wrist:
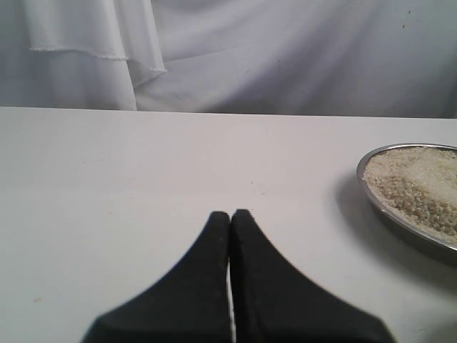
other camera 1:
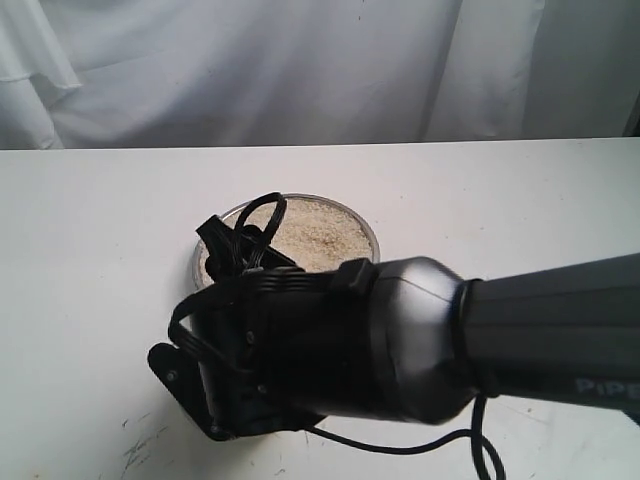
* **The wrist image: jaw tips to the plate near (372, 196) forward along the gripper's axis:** 23 centimeters.
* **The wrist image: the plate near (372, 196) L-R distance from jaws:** Right by 15 centimeters.
